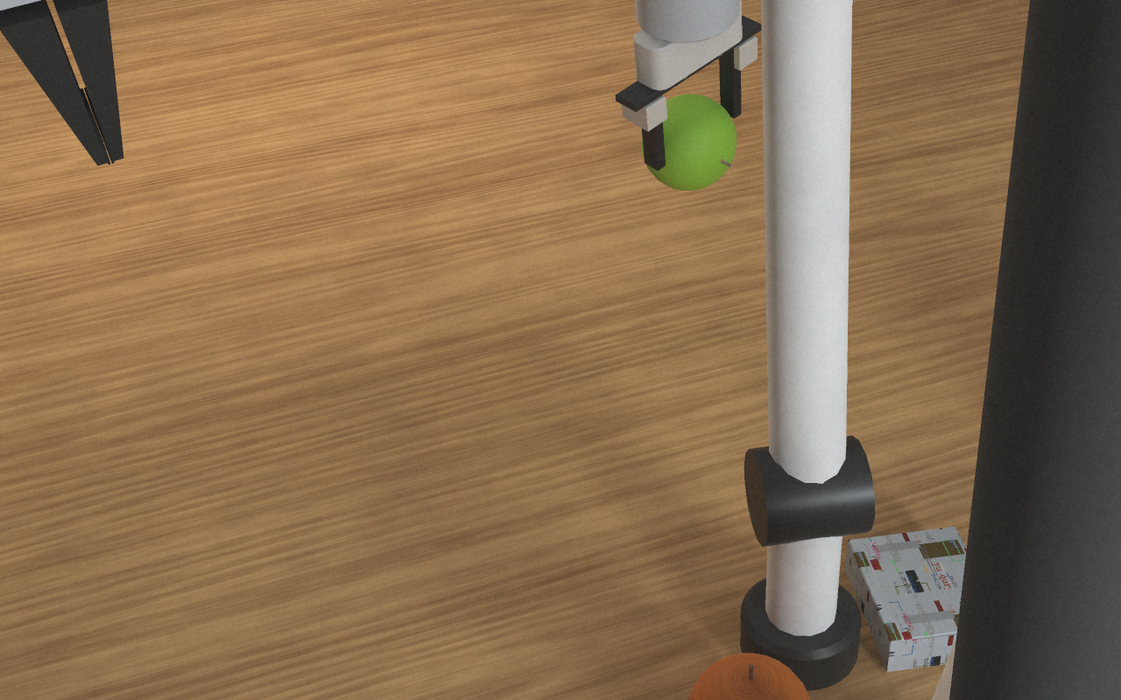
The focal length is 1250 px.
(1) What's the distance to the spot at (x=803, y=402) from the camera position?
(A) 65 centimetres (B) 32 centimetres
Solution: (A)
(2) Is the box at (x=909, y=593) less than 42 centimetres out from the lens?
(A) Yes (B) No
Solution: (B)
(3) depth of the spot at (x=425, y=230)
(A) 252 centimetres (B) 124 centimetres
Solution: (B)
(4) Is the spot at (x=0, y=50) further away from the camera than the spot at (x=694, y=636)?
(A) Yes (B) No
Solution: (A)
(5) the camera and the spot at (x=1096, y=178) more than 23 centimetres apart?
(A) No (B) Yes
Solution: (B)
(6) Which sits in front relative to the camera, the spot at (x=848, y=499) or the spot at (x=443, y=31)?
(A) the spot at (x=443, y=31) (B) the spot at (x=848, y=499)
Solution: (B)
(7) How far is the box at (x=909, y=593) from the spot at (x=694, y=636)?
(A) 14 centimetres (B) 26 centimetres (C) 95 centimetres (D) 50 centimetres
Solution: (A)
